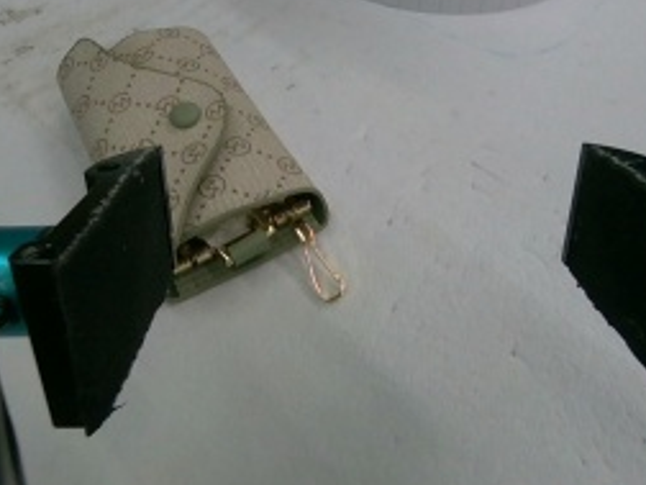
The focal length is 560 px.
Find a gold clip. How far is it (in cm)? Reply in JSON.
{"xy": [311, 255], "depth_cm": 18.5}
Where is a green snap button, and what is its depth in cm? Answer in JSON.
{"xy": [183, 116], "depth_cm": 17.8}
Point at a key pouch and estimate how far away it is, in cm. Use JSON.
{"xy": [155, 93], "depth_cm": 18.7}
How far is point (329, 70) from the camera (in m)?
0.244
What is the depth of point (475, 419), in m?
0.153
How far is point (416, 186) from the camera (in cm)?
20.4
